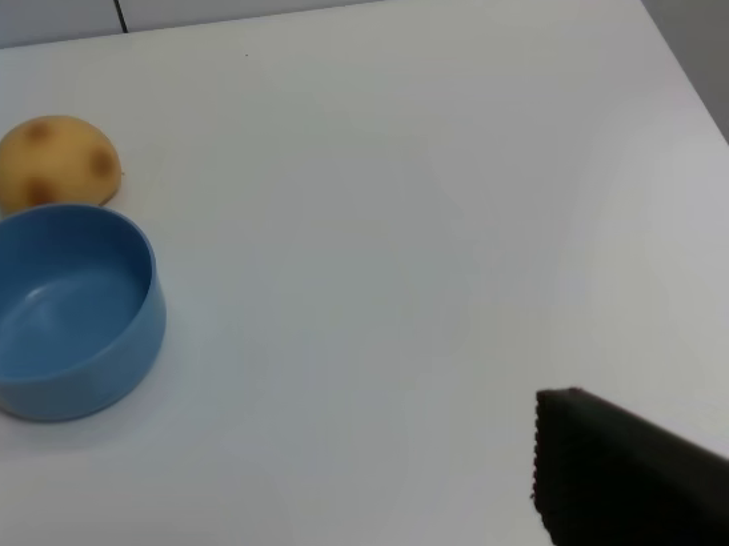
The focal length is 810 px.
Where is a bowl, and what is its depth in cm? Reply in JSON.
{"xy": [48, 314], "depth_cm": 45.6}
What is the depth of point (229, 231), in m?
0.505
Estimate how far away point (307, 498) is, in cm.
38.3
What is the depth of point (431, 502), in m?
0.377
